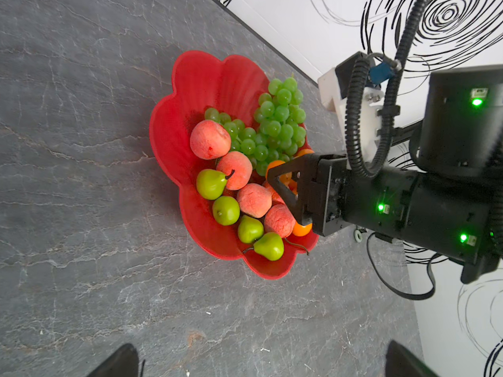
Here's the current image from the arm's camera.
Prompt: How do I reposition the tool tip sideways and up or down so it's aimed at the bowl located at (210, 77)? Round it. Don't use digits.
Response: left six centimetres, up seven centimetres

Prompt: How much farther forward along the gripper's axis is the bowl located at (210, 77) than the fingertips? Round it. Don't use digits.
Response: twenty-seven centimetres

